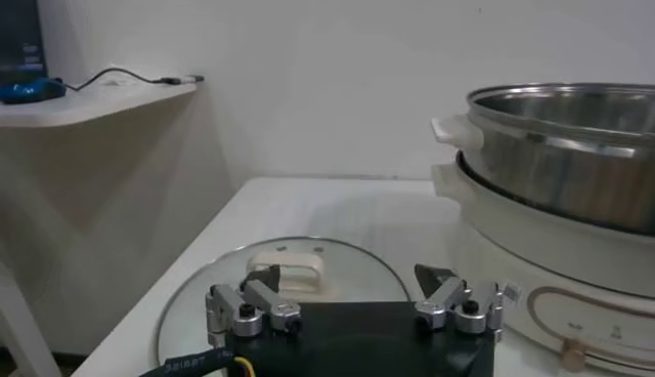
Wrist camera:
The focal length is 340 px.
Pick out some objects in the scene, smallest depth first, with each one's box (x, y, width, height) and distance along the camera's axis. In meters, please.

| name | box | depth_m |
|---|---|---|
| stainless steel steamer pot | [433, 83, 222, 153] | 0.241 |
| white electric cooker | [433, 158, 222, 218] | 0.278 |
| glass pot lid | [156, 237, 253, 128] | 0.347 |
| blue computer mouse | [0, 78, 67, 26] | 0.471 |

